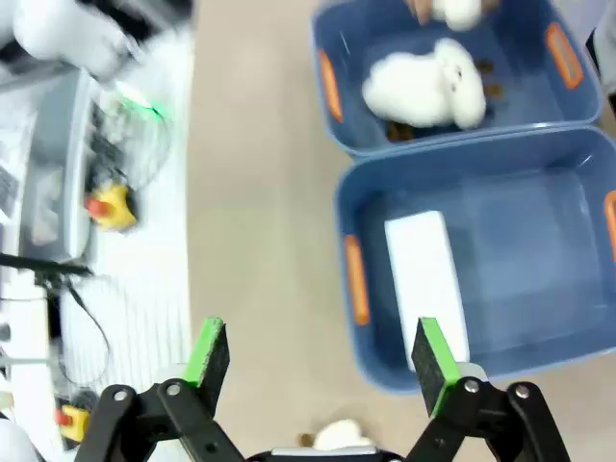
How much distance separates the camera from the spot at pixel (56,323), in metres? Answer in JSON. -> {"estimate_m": 0.749}
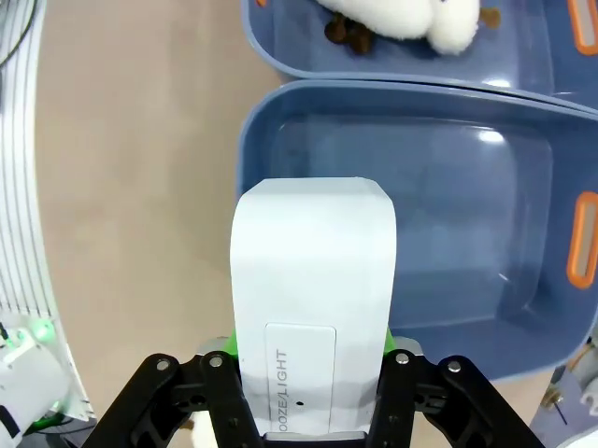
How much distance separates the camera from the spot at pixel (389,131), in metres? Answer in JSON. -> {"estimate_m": 0.248}
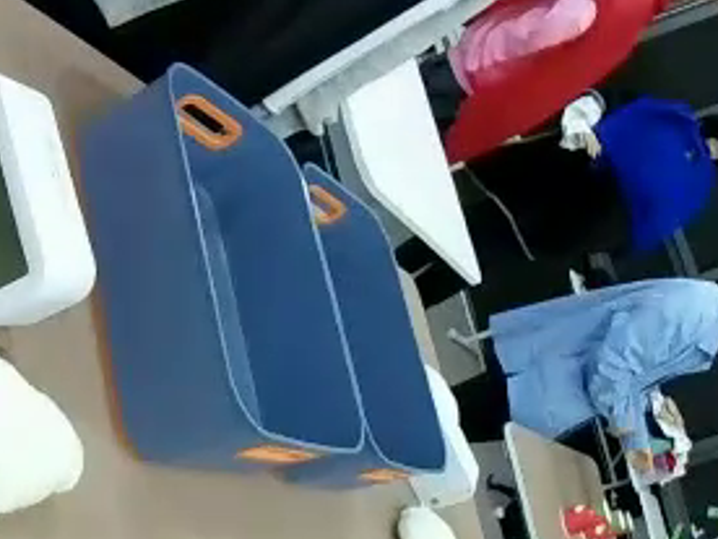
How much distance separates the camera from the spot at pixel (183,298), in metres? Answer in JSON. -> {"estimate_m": 0.579}
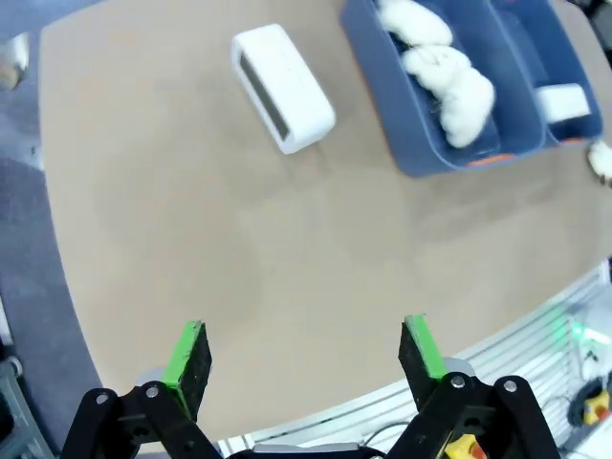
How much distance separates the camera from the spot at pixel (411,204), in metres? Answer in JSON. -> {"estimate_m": 0.414}
